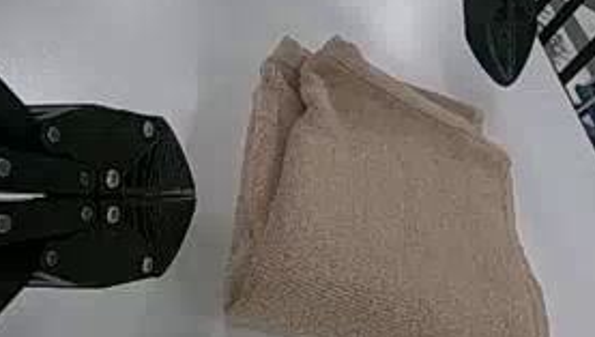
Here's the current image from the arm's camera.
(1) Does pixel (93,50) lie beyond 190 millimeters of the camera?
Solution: Yes.
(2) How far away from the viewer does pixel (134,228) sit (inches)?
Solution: The camera is 6.7 inches from pixel (134,228).
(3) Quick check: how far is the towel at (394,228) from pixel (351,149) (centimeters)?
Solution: That's roughly 5.7 centimeters.
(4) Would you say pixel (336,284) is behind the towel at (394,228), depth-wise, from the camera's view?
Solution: No.
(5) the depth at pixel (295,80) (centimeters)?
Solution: Around 30.2 centimeters.
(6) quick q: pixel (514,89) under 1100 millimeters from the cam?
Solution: Yes.
